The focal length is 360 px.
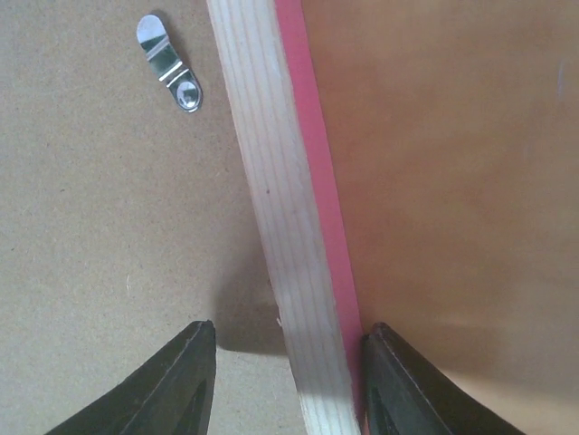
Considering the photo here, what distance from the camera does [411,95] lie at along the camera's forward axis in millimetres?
80

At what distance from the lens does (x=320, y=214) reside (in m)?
0.08

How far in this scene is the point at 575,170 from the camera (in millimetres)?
73

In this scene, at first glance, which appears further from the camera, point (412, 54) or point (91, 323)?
point (91, 323)

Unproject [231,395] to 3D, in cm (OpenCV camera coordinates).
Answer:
(-1.8, 6.0, 11.7)

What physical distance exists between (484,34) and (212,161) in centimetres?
7.2

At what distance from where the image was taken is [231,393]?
11.7cm

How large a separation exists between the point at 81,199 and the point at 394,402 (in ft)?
0.37

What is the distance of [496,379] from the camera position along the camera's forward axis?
88 mm

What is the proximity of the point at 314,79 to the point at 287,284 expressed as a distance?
1.95 inches

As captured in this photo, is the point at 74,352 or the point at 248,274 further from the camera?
the point at 74,352

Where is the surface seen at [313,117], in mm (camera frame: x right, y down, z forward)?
(6, -23, 83)

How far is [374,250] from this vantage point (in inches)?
3.60

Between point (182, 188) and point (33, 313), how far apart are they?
9.7 centimetres

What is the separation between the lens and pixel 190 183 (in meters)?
0.10

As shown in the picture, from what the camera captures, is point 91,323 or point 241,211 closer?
point 241,211

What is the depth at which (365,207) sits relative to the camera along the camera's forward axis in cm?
9.0

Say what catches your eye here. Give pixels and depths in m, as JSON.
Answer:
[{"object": "small metal turn clip", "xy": [173, 68], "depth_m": 0.096}]
